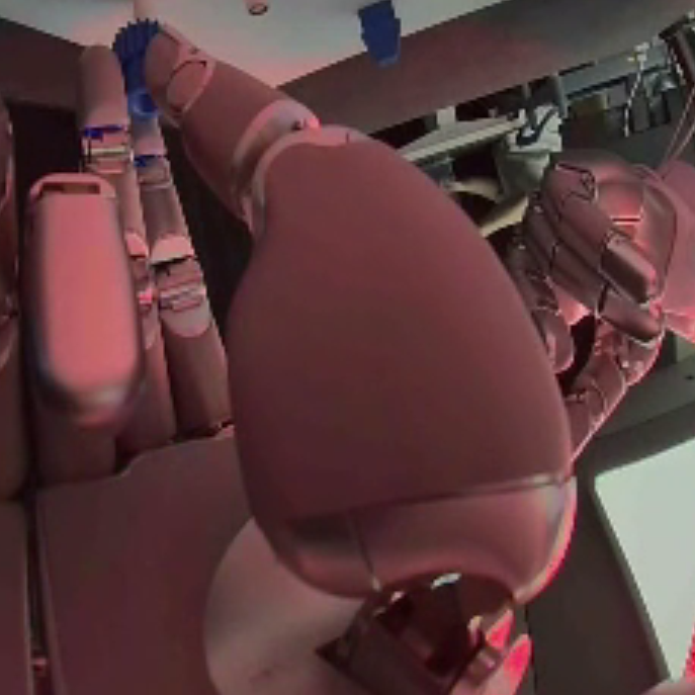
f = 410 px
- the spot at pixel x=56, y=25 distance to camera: 9.9 cm
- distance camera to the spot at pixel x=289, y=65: 22.6 cm
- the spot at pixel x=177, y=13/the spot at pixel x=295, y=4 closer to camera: the spot at pixel x=177, y=13
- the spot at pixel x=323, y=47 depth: 21.5 cm
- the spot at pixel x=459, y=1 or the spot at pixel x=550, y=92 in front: the spot at pixel x=459, y=1
